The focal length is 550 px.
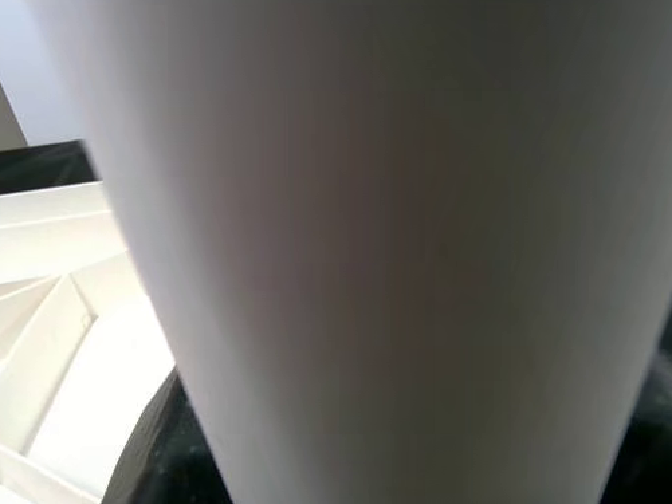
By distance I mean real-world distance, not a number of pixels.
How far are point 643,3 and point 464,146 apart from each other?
0.051 feet

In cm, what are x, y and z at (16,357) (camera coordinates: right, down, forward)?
(-16.9, 5.6, 28.8)

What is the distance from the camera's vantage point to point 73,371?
30.0 cm

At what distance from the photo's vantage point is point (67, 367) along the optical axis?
308 mm

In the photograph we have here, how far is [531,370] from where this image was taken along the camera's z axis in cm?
5.2

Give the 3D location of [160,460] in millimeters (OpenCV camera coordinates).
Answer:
(-20, 24, 64)

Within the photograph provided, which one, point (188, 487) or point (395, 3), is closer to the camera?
point (395, 3)

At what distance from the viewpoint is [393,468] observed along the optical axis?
0.058 m

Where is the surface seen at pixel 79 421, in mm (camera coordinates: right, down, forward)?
(-125, 83, 268)

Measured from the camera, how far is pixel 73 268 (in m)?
0.361

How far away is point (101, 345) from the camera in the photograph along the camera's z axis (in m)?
0.316

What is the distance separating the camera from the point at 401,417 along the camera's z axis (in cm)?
5.4

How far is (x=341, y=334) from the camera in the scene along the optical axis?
0.161 feet

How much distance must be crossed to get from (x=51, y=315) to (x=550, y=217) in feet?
1.100

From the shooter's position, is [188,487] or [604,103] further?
[188,487]

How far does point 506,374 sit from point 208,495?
3.9 cm

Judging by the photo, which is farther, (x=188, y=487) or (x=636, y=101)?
(x=188, y=487)

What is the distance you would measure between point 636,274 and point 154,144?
0.045 m

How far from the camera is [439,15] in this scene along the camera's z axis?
3.7 centimetres

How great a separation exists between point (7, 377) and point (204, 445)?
0.267m
